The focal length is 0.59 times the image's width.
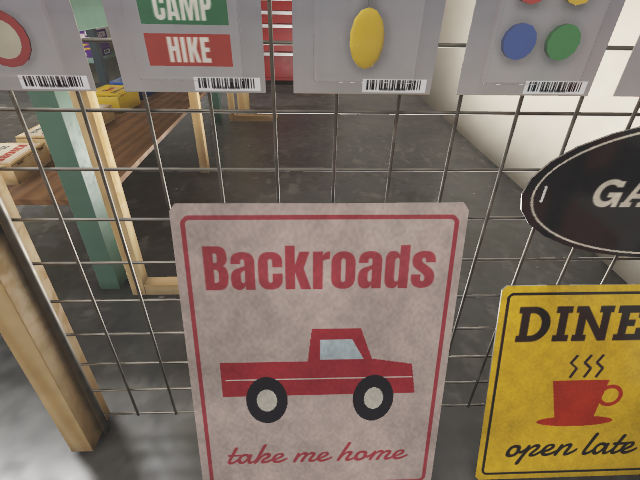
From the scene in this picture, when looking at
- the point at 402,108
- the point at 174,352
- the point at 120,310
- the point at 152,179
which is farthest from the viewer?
the point at 402,108

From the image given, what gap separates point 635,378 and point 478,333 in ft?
1.288

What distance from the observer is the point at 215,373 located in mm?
624

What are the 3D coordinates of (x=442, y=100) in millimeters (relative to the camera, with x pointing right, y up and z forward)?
(926, 1055, 2925)

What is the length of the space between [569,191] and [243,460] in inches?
26.94

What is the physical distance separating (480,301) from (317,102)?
2516 millimetres

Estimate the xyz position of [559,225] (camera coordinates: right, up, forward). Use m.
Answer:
(0.353, 0.021, 0.570)

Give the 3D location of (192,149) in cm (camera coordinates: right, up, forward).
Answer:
(-73.9, 52.4, 224.2)

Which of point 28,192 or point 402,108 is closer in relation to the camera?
point 28,192

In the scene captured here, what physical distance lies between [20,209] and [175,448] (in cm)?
137.2

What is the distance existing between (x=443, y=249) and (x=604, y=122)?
1210 millimetres

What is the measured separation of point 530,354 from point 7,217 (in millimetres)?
841

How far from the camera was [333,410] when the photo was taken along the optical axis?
65.9cm

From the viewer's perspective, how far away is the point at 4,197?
1.798 feet

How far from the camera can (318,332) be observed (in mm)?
607

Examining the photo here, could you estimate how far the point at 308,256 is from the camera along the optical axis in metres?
0.563

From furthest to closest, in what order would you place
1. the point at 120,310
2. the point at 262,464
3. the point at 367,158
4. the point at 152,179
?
the point at 367,158
the point at 152,179
the point at 120,310
the point at 262,464

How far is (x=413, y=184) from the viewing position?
1886 millimetres

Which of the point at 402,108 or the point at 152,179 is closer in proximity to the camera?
the point at 152,179

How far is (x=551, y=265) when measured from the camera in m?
1.339

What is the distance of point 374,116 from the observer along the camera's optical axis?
9.542 ft

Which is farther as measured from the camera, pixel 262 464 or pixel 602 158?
pixel 262 464

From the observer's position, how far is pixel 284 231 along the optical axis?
1.801 feet
